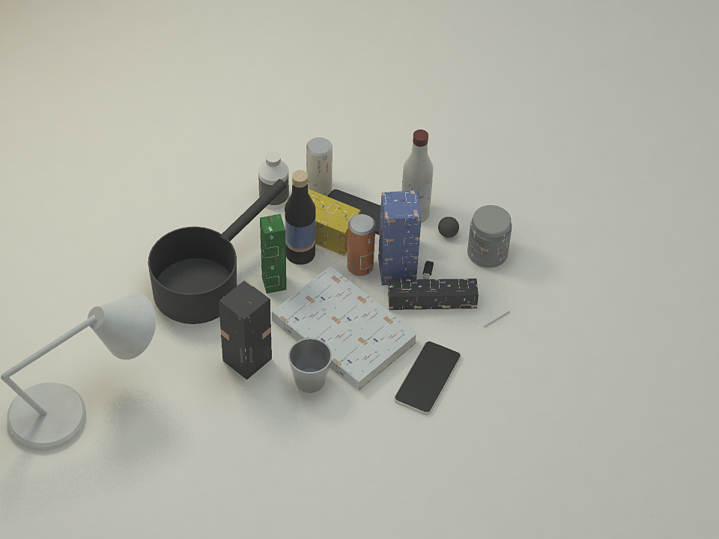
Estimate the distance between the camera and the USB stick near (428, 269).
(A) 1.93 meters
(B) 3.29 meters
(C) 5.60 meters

B

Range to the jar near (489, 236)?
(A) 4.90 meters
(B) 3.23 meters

B

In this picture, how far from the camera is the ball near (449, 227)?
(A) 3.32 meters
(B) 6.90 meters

A

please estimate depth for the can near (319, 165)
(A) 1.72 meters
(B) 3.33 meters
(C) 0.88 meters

B

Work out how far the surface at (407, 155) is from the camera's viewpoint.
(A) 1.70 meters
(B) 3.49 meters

B

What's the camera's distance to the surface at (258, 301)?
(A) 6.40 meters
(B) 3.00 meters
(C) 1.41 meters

B

